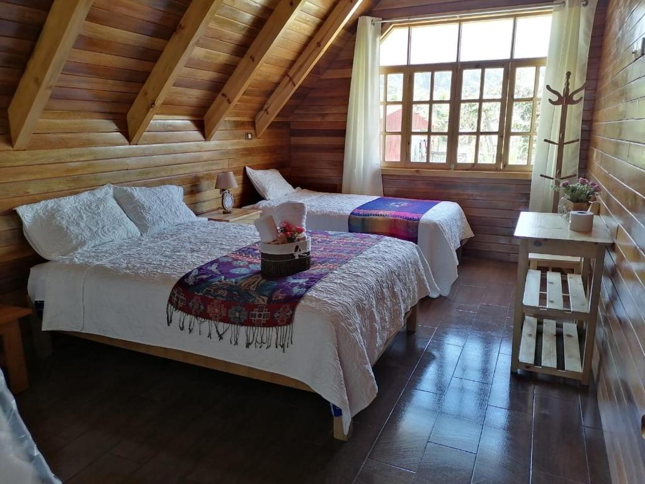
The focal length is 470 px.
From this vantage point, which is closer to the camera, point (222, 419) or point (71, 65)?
point (222, 419)

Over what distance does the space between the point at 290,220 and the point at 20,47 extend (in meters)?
1.68

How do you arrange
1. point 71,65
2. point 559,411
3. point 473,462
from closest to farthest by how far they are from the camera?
point 473,462 → point 559,411 → point 71,65

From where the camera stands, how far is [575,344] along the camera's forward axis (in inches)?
110

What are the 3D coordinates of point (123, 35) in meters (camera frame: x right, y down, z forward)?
(-1.21, -1.25, 2.87)

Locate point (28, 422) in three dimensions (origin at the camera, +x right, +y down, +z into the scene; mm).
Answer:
(-1345, 826, 2160)

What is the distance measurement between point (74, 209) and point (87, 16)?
111 centimetres

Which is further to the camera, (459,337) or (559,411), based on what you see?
(459,337)

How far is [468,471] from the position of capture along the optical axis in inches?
73.1

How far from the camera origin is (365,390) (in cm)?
200

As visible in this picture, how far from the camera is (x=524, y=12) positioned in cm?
430

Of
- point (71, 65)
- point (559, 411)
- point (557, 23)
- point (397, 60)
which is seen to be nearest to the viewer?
point (559, 411)

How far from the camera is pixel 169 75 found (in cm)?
318

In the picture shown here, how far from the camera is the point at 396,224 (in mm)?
3920

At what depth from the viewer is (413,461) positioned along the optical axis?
192cm

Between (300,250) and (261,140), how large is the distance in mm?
2961

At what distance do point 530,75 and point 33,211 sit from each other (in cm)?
424

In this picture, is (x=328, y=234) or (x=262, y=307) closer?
(x=262, y=307)

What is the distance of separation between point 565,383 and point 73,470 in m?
2.37

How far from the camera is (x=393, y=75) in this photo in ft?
16.5

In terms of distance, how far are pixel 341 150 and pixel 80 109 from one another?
2.91 meters

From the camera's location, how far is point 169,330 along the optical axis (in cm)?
229

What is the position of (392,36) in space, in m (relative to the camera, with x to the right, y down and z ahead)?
(0.74, -2.16, 4.98)
